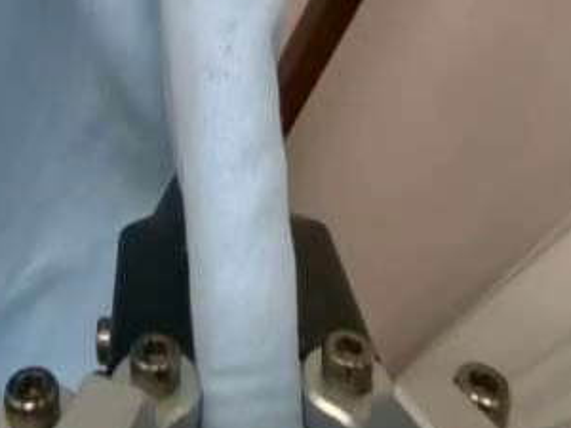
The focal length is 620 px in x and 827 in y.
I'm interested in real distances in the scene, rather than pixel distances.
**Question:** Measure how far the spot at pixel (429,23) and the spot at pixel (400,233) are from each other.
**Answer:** about 10.9 inches

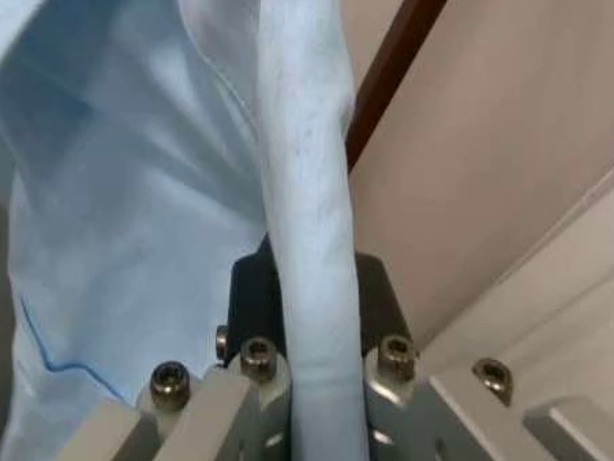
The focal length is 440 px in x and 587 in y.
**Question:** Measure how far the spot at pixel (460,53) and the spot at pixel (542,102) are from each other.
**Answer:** about 6.1 inches

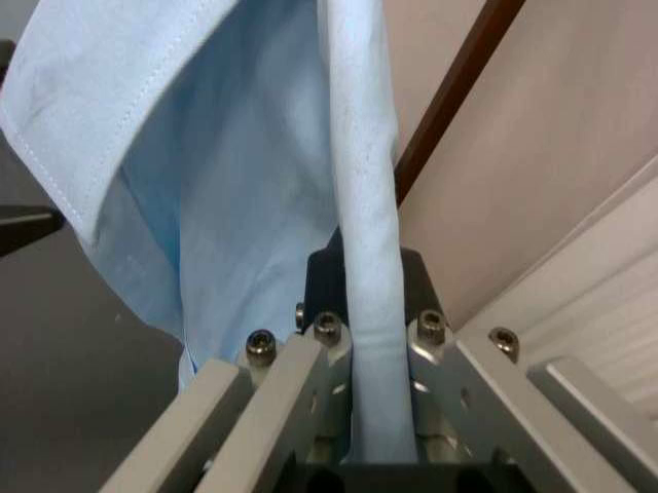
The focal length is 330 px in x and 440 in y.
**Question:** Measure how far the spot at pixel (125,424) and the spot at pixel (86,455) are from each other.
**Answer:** about 2.5 inches

